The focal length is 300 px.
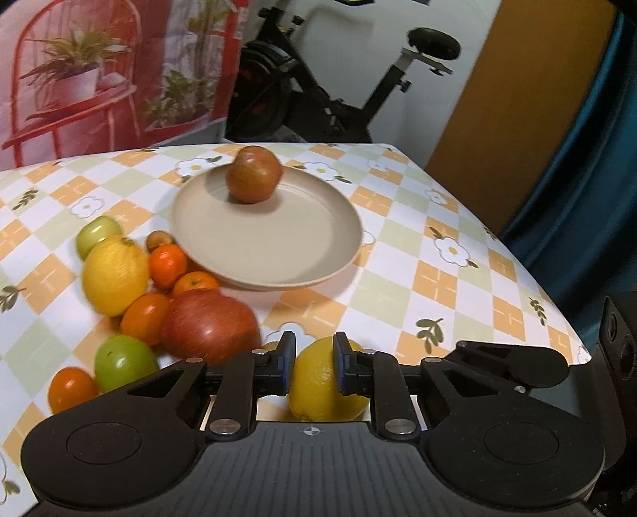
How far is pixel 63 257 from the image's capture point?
20.2cm

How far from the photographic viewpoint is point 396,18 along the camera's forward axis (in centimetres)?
88.6

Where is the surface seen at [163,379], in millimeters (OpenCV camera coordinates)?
(-47, 35, 80)

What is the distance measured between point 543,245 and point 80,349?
0.899 metres

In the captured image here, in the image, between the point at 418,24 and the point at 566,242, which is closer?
the point at 566,242

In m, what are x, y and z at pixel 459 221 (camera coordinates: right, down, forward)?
(0.220, -0.072, 0.411)

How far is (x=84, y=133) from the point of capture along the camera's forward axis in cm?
56.8

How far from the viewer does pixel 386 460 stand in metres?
0.050

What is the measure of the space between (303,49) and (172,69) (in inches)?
27.11

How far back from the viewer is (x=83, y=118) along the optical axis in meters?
0.534

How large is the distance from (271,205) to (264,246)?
61 millimetres

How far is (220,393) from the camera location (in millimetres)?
74

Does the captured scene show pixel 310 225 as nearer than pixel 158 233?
No

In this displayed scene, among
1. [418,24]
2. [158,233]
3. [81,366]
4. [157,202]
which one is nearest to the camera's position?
[81,366]

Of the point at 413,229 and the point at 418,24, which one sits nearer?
the point at 413,229

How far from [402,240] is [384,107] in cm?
111.0

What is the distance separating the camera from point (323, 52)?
109.8cm

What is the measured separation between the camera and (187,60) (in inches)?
29.37

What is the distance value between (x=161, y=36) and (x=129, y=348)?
0.921 m

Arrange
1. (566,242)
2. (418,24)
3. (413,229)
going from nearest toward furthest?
(413,229) → (566,242) → (418,24)

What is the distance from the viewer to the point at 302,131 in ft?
3.878

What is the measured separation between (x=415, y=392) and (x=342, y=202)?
25.1 centimetres

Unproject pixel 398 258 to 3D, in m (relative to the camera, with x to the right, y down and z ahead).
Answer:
(0.089, -0.011, 0.310)
